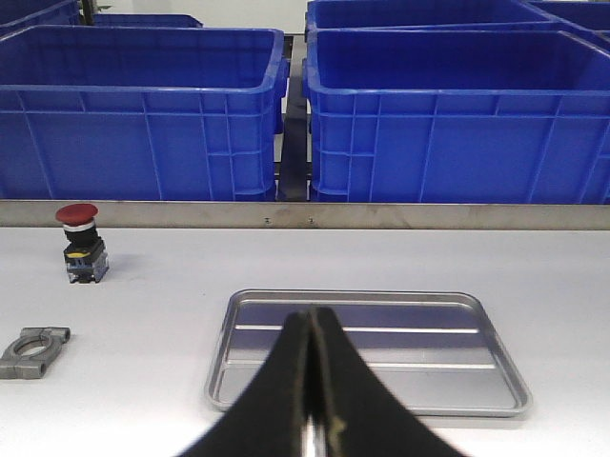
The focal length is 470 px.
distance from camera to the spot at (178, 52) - 0.799 meters.
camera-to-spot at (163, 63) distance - 0.807 meters.
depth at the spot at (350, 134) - 0.554 meters.
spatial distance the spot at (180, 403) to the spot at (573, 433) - 0.275 meters.
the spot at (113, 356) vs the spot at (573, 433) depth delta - 0.068 meters.
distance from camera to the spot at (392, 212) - 0.600 meters.
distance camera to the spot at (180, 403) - 0.346 meters.
